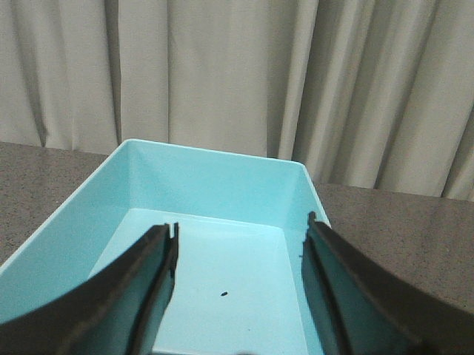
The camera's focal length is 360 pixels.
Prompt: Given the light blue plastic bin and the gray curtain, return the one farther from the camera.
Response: the gray curtain

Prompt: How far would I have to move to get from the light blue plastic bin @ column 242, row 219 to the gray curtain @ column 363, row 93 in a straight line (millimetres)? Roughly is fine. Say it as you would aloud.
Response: three hundred fifty-two millimetres

